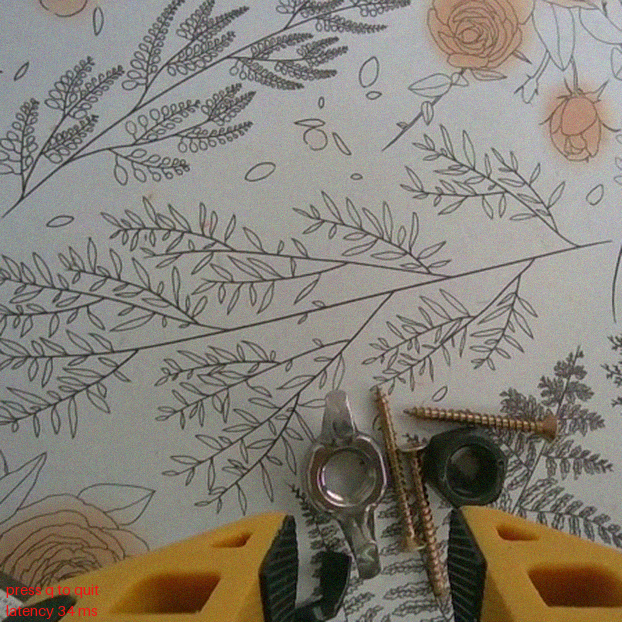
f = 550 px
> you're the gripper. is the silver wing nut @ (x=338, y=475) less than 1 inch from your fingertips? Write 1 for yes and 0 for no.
0
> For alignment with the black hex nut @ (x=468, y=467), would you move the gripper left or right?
right
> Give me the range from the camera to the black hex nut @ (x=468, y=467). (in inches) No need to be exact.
5 inches
